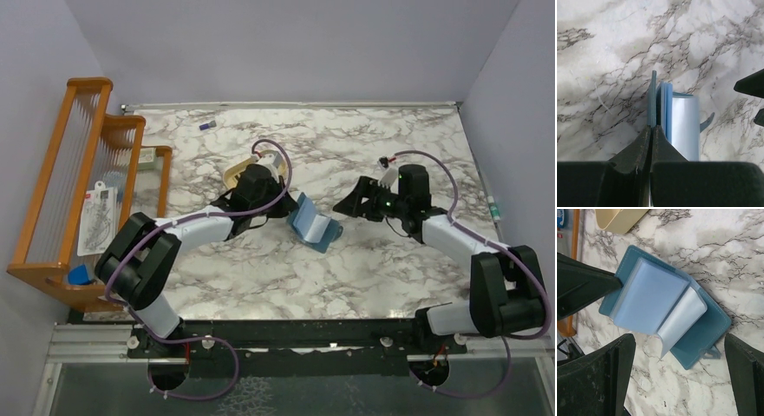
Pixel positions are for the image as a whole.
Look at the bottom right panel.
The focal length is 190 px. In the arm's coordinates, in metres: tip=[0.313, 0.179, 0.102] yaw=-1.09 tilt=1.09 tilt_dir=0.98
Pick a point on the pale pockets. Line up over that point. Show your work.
Pale pockets: at (647, 299)
Where the gripper would land: (734, 330)
Gap right in the picture: about -0.081 m
Gap up in the picture: about 0.038 m
Picture right, in the arm's axes = (cos(yaw), sin(yaw)) = (cos(-1.09), sin(-1.09)) = (0.462, -0.887)
Picture up, in the arm's axes = (-sin(yaw), cos(yaw)) = (0.887, 0.462)
Move = gap right * picture right + gap up * picture up = -0.081 * (0.462, -0.887) + 0.038 * (0.887, 0.462) = (-0.004, 0.089) m
New position = tip + move = (0.313, 0.179) + (-0.004, 0.089) = (0.309, 0.268) m
Length of the move = sqrt((-0.004)^2 + 0.089^2) = 0.089 m
Lined up before the move (within 0.02 m)? 0.089 >= 0.02, so no
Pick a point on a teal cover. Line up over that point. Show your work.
Teal cover: at (710, 325)
Where the gripper would land: (734, 330)
Gap right in the picture: about -0.028 m
Gap up in the picture: about 0.005 m
Picture right, in the arm's axes = (cos(yaw), sin(yaw)) = (cos(-1.09), sin(-1.09)) = (0.462, -0.887)
Picture up, in the arm's axes = (-sin(yaw), cos(yaw)) = (0.887, 0.462)
Move = gap right * picture right + gap up * picture up = -0.028 * (0.462, -0.887) + 0.005 * (0.887, 0.462) = (-0.009, 0.027) m
New position = tip + move = (0.313, 0.179) + (-0.009, 0.027) = (0.304, 0.206) m
Length of the move = sqrt((-0.009)^2 + 0.027^2) = 0.028 m
Lined up before the move (within 0.02 m)? 0.028 >= 0.02, so no
